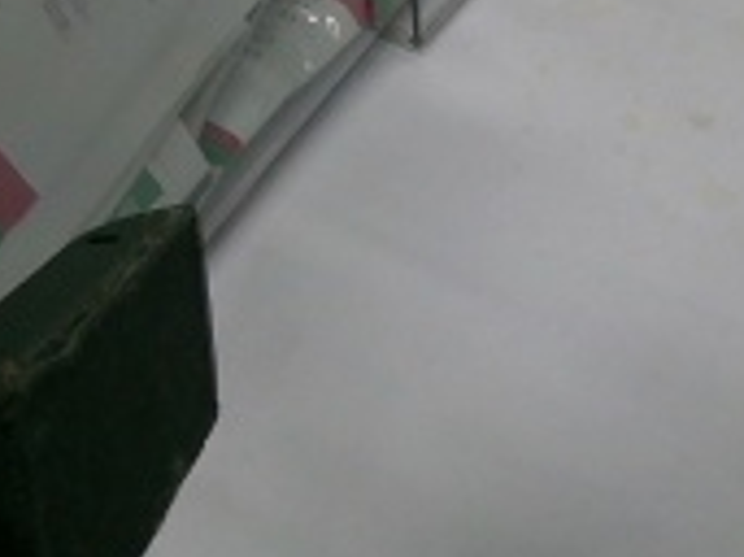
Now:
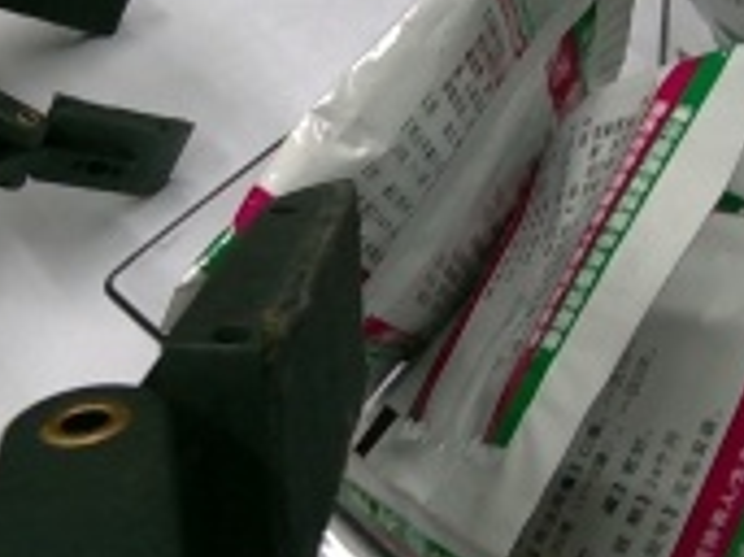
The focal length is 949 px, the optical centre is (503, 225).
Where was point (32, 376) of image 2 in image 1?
out of view
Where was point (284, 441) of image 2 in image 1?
on the gripper
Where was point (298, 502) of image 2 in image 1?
on the gripper
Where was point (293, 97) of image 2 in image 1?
out of view
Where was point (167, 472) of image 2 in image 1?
on the gripper
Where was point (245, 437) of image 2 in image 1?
on the gripper
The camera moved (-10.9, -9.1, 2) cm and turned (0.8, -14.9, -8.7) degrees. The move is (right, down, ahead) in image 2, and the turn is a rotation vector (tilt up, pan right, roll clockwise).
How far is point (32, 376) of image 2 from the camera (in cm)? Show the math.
Match in image 1: out of view, so can't triangulate
Estimated depth ≈ 24.2 cm
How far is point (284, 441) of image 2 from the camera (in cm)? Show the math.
Match in image 1: it moves with the camera, so can't triangulate
Estimated depth ≈ 7.4 cm
